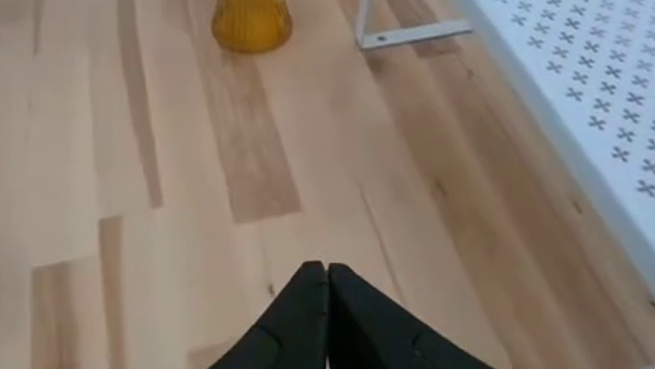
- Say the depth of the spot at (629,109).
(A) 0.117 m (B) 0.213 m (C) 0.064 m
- (B)
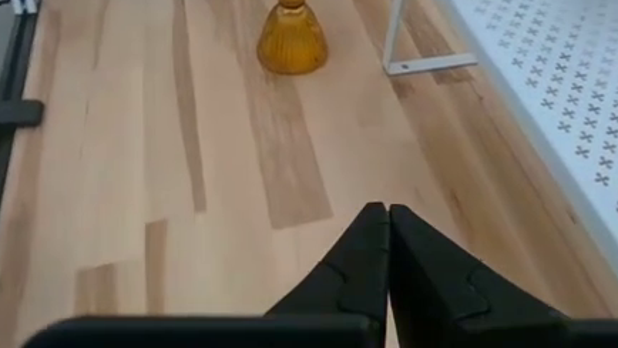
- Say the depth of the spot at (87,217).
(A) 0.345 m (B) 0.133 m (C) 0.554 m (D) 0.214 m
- (A)
